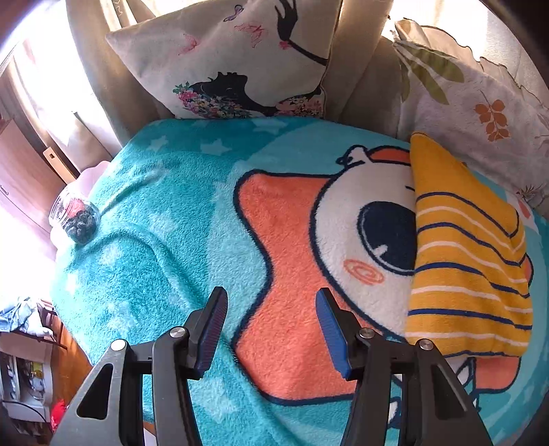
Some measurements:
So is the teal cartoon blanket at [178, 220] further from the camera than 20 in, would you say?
No.

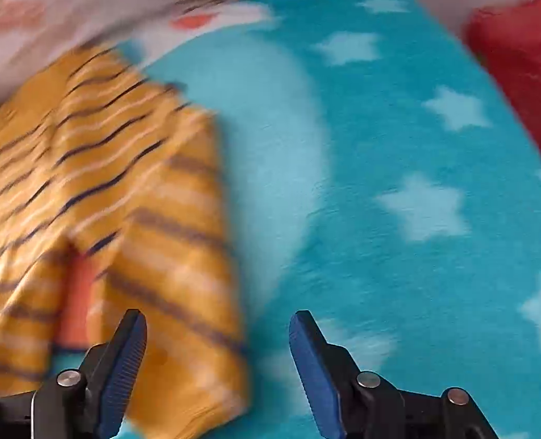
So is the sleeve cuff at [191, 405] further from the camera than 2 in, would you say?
Yes.

